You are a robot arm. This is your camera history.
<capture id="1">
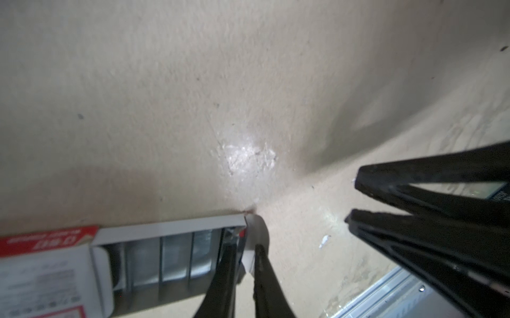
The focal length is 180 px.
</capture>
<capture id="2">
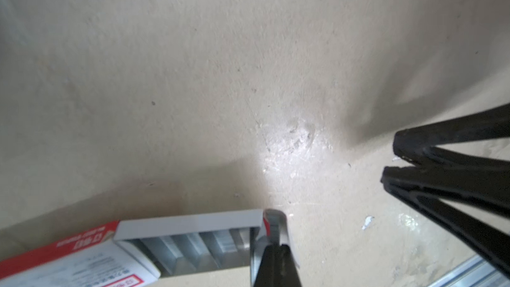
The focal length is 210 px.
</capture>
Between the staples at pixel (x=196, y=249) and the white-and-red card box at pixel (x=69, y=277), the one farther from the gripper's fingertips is the white-and-red card box.
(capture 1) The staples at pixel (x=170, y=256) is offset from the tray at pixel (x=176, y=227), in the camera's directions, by 0.3 cm left, 1.3 cm down and 0.1 cm forward.
